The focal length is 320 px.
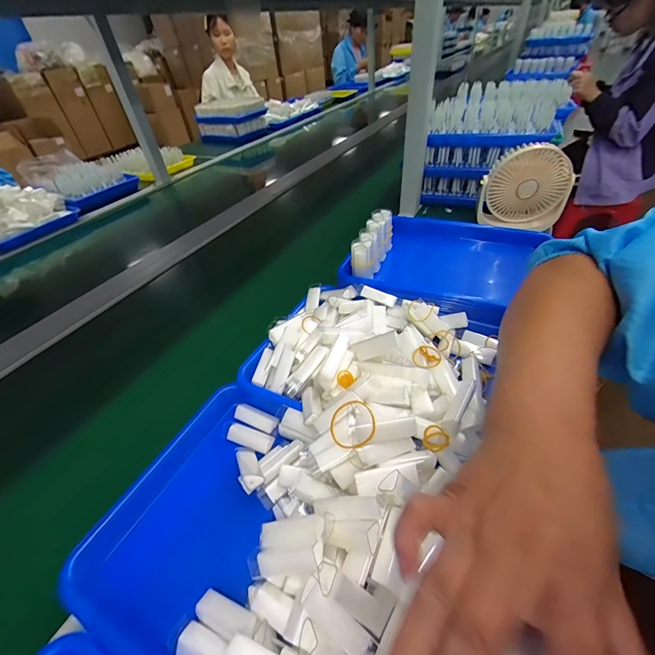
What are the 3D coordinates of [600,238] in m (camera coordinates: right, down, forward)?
(0.215, -0.070, 0.252)

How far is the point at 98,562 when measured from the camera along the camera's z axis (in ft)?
0.96

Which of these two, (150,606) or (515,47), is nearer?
(150,606)

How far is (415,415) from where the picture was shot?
0.34m

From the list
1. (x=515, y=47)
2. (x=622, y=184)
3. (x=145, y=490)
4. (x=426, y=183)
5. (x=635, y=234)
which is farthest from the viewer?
(x=515, y=47)

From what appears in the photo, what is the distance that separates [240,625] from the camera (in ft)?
0.82

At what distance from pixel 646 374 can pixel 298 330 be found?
0.34m

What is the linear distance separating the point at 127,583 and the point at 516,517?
13.21 inches

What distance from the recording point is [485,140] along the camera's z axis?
2.334 feet

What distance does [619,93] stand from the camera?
1300 millimetres

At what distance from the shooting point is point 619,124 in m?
1.34

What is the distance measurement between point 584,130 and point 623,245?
2002mm

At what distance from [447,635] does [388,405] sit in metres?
0.21

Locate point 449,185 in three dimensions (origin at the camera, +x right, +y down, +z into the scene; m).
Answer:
(0.311, -0.363, 0.820)

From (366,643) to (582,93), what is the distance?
198.7 centimetres

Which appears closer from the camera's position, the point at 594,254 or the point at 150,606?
the point at 594,254

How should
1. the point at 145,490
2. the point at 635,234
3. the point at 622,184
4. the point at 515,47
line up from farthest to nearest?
the point at 515,47 > the point at 622,184 > the point at 145,490 > the point at 635,234

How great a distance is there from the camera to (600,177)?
1.36m

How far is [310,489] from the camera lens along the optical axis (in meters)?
0.29

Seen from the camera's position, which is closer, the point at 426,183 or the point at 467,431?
the point at 467,431

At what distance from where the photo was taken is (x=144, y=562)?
31.0 centimetres

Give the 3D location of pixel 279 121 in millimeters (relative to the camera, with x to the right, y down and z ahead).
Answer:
(-242, -1050, 1637)

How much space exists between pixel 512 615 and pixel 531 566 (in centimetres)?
2.1
